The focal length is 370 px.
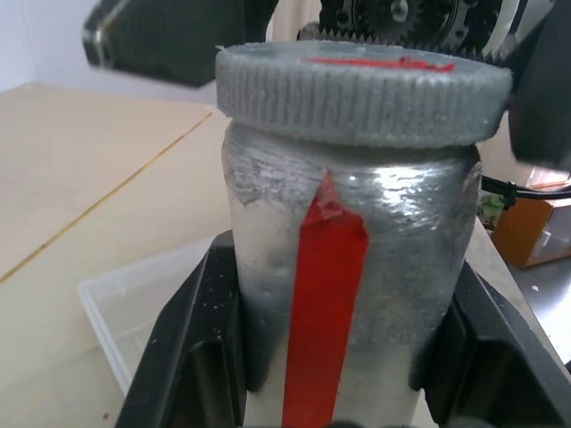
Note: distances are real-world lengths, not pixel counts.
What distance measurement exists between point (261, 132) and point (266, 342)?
1.47 inches

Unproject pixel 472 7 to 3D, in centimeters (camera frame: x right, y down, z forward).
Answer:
(5.8, -6.4, 11.3)

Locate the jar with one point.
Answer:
(349, 269)

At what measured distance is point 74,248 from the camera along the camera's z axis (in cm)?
28.4

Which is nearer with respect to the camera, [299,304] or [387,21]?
[299,304]

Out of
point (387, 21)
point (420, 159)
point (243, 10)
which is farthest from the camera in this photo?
point (387, 21)

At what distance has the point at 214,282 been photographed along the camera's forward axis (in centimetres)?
7.0

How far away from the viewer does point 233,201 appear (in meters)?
0.06

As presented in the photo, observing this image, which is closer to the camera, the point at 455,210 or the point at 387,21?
the point at 455,210

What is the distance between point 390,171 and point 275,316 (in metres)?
0.03

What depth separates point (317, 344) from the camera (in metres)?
0.06

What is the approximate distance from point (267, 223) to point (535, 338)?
0.05 meters

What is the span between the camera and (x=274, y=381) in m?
0.07

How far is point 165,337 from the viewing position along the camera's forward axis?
0.199 feet

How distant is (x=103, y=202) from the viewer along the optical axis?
345 millimetres

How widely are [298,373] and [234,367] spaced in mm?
11

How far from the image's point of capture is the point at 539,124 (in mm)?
56

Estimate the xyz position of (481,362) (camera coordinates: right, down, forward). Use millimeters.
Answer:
(32, 25, 61)
